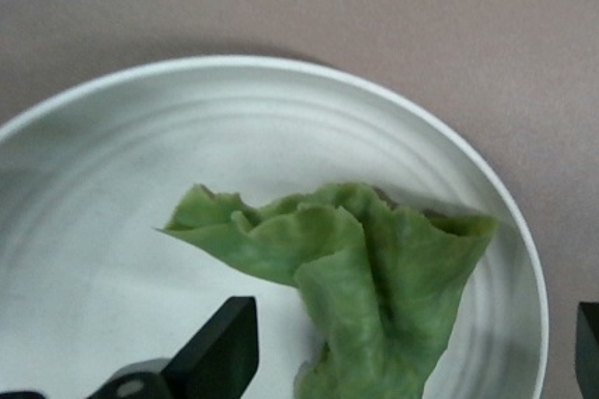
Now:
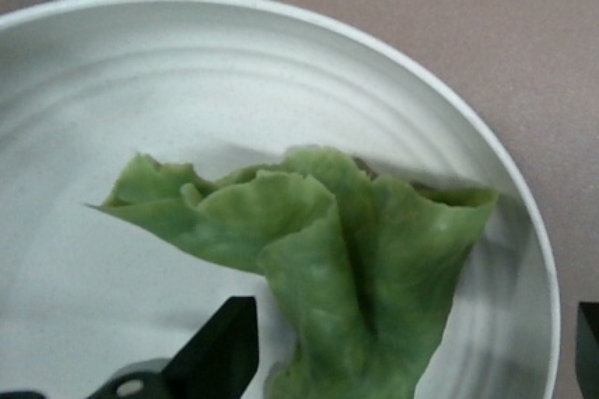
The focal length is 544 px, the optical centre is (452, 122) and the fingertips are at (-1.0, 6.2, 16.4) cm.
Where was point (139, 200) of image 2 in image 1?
[195, 225]
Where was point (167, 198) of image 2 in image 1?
[219, 223]
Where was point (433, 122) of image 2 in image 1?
[442, 160]
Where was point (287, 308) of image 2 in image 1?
[318, 317]
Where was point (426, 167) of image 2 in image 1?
[436, 196]
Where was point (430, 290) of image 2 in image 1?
[439, 304]
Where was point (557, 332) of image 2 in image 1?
[546, 339]
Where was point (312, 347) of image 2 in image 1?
[341, 350]
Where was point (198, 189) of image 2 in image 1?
[245, 216]
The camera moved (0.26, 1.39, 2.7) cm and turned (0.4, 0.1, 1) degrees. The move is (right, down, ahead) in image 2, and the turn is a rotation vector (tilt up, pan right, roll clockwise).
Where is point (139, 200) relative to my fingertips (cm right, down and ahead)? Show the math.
Same point in image 1: (195, 225)
Lens distortion: small
With the camera's turn undone = (195, 225) rotated by (-0.4, -0.1, -1) degrees = (195, 234)
Parallax in x = 195 − 139 = 56 px
Pixels from centre = 195 − 452 = -257 px
Depth = (focal length × move right − pixels from centre × move ahead) / parallax = (544 × 0.26 − (-257) × 2.7) / 56 = (141.44 − (-693.9)) / 56 = 835.34 / 56 = 14.9 cm
Right of the camera = (x − centre x) × depth / focal length = (139 − 452) × 14.9 / 544 = -8.6 cm
Down from the camera = (y − centre y) × depth / focal length = (200 − 122) × 14.9 / 544 = 2.1 cm
From the fingertips = (right, down, depth) − fingertips = (-8.6, 2.1, 14.9) − (-1.0, 6.2, 16.4) = (-7.6, -4.1, -1.5) cm
Would the fingertips close on that exact spot? no
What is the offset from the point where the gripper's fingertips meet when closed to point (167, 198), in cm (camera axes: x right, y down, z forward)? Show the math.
Same point in image 1: (219, 223)
Lens distortion: small
With the camera's turn undone = (219, 223) rotated by (-0.4, -0.1, -1) degrees = (219, 231)
Parallax in x = 219 − 167 = 52 px
Pixels from centre = 219 − 452 = -233 px
Depth = (focal length × move right − pixels from centre × move ahead) / parallax = (544 × 0.26 − (-233) × 2.7) / 52 = (141.44 − (-629.1)) / 52 = 770.54 / 52 = 14.8 cm
Right of the camera = (x − centre x) × depth / focal length = (167 − 452) × 14.8 / 544 = -7.8 cm
Down from the camera = (y − centre y) × depth / focal length = (198 − 122) × 14.8 / 544 = 2.1 cm
From the fingertips = (right, down, depth) − fingertips = (-7.8, 2.1, 14.8) − (-1.0, 6.2, 16.4) = (-6.8, -4.1, -1.6) cm
Would the fingertips close on that exact spot? no
